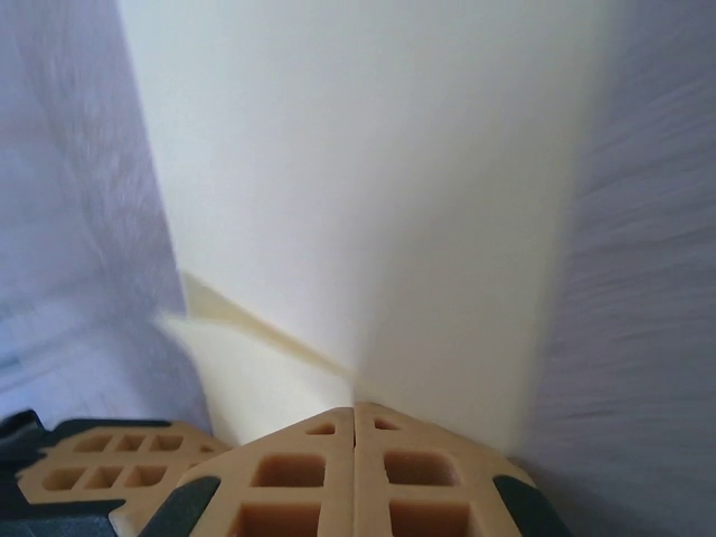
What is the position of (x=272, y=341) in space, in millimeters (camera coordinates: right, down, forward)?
(-20, 19, 108)

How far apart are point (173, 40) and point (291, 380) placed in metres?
0.081

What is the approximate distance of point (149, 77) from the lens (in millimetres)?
104

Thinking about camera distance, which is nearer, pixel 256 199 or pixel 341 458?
pixel 341 458

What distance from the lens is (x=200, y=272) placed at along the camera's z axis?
0.122 meters

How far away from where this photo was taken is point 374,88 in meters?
0.063

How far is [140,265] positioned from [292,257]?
0.086 metres

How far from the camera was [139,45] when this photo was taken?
103 mm

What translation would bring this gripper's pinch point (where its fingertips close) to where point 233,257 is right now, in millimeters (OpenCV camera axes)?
(-30, -36, 13)

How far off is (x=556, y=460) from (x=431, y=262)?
0.113 ft

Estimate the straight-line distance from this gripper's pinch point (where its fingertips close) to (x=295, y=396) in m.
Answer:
0.022

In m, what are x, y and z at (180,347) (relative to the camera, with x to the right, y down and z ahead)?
(-0.061, 0.028, 0.153)

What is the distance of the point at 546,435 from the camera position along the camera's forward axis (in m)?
0.064

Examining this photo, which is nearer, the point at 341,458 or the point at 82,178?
the point at 341,458

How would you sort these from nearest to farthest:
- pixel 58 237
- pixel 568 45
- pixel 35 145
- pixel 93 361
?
pixel 568 45 → pixel 35 145 → pixel 58 237 → pixel 93 361

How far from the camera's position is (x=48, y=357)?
1.274 ft

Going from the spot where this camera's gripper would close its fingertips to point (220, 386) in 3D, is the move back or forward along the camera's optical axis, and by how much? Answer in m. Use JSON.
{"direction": "forward", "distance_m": 0.046}

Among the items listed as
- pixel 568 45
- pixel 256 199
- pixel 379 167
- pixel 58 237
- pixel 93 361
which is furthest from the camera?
pixel 93 361

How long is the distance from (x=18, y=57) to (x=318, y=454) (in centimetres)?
18.5

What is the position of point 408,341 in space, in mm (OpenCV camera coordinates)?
(9, 13, 76)

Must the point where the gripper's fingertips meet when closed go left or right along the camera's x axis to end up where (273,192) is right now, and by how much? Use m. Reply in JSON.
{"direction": "left", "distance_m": 0.017}

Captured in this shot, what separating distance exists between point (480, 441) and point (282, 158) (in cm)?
6.1

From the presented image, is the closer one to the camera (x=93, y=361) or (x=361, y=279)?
(x=361, y=279)

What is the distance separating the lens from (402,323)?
0.249ft

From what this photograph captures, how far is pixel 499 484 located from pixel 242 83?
8.0 cm

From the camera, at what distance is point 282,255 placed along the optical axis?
0.093m

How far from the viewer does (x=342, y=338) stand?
0.290 feet
